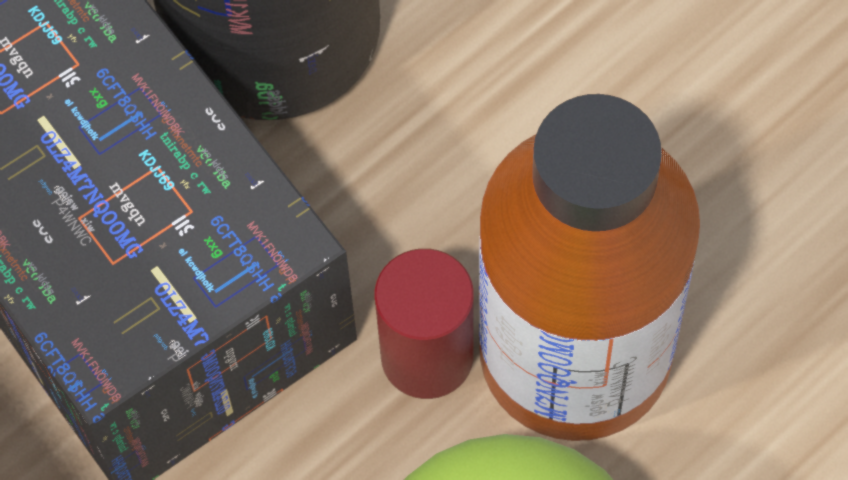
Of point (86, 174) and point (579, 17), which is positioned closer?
point (86, 174)

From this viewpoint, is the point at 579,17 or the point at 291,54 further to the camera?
the point at 579,17

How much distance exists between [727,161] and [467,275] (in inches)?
4.17

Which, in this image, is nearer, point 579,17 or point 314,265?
point 314,265

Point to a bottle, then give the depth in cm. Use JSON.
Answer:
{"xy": [584, 270], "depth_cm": 56.3}

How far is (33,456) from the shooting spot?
2.150 ft

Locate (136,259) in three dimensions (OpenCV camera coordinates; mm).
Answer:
(-75, 5, 609)

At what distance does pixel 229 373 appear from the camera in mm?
624

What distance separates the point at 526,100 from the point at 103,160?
0.461 feet

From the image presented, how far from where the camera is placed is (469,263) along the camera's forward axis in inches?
26.64

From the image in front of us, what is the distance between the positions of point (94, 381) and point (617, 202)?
0.146 m

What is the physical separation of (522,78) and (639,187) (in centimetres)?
16.3

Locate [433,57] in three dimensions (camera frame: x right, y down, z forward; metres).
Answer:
(0.003, -0.055, 0.704)

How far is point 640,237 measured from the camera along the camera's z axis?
0.561 meters

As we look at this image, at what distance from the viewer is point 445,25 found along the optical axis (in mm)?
709

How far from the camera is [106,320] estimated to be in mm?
602

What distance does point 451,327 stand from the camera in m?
0.618

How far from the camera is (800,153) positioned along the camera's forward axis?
0.689m
